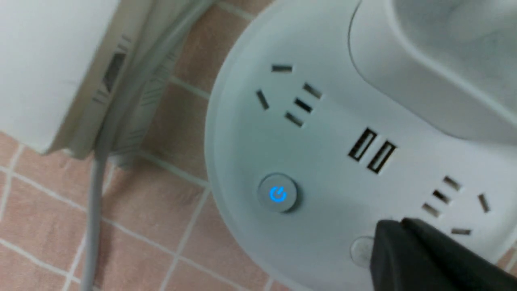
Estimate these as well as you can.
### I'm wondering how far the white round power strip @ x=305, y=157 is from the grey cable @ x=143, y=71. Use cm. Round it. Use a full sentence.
The real-world distance between the grey cable @ x=143, y=71 and the white round power strip @ x=305, y=157 is approximately 8 centimeters.

